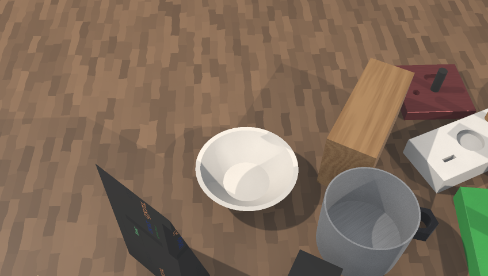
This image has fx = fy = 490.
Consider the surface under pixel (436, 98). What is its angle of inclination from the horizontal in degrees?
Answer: 0°
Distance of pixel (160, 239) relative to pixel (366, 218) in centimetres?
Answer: 19.6 cm
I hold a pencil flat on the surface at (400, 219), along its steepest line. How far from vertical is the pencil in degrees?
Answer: 2°
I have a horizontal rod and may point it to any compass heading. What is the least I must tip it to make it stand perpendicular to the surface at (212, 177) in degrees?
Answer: 41°
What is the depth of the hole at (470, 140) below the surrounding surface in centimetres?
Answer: 0.5 cm
